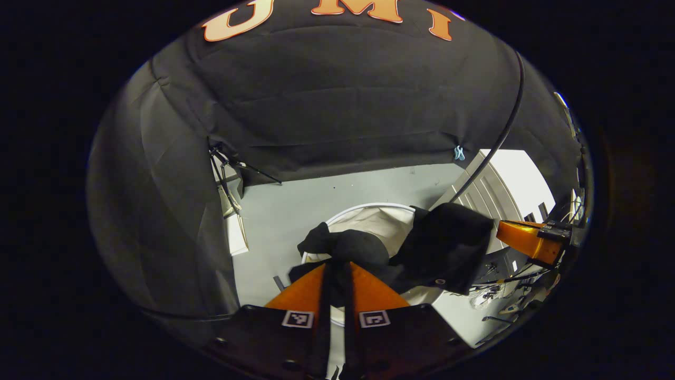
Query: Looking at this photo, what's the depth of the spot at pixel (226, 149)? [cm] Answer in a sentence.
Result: I'd say 76.5 cm.
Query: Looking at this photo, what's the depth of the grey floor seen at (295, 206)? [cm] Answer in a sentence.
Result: I'd say 100.9 cm.
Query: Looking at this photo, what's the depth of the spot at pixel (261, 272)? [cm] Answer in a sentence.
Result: I'd say 76.3 cm.
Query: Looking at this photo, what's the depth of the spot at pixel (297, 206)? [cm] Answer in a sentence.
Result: I'd say 100.6 cm.
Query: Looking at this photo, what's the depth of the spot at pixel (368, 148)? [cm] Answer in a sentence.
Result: I'd say 90.7 cm.
